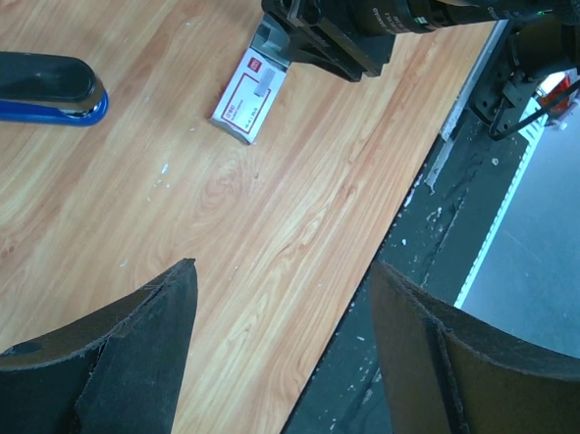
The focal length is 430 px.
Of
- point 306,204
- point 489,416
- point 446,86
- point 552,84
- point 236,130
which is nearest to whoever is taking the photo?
point 489,416

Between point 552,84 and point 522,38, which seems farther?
point 552,84

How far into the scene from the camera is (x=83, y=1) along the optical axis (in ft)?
0.98

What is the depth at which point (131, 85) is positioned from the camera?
0.32 m

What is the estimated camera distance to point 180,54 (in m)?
0.33

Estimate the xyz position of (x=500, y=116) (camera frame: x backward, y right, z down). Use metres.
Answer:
(-0.471, 0.234, -0.112)

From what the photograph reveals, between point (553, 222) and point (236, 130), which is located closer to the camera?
point (236, 130)

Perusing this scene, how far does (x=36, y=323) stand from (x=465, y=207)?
1.366 ft

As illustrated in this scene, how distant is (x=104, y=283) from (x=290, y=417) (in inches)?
8.20

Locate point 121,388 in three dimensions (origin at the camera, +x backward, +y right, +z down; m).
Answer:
(-0.079, -0.032, 0.032)

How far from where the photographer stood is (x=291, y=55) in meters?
0.34

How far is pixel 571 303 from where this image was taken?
0.56 metres

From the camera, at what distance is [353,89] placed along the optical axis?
0.40 m

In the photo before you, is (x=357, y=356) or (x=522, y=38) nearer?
(x=357, y=356)

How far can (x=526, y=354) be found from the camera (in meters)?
0.07

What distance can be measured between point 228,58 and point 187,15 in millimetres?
44

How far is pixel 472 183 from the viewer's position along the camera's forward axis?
18.38 inches

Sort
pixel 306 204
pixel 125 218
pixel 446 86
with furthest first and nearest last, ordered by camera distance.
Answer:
pixel 446 86, pixel 306 204, pixel 125 218

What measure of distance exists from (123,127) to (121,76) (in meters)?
0.04

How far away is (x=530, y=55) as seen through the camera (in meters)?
0.46

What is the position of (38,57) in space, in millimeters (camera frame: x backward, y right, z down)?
(-240, -144, -92)

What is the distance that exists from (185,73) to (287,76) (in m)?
0.09

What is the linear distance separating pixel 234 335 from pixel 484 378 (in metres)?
0.32
